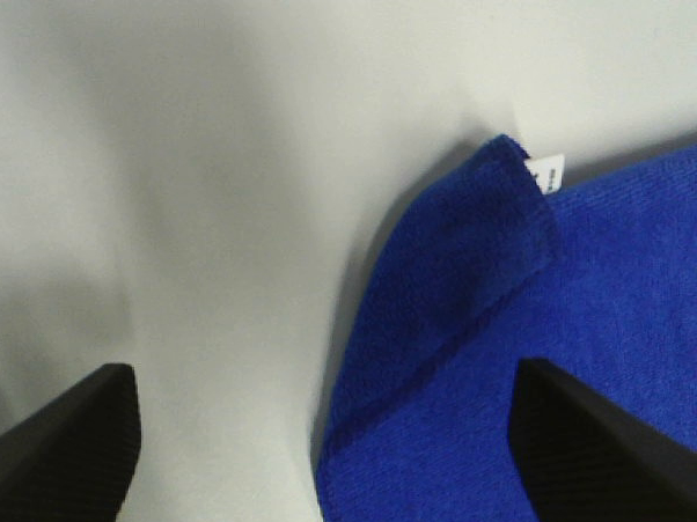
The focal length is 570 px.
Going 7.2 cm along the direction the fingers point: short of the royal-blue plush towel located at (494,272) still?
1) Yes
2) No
2)
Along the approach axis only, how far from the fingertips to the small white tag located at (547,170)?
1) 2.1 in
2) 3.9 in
1)
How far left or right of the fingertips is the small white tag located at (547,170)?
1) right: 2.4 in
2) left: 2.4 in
1)
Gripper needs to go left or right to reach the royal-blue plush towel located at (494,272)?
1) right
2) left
1)
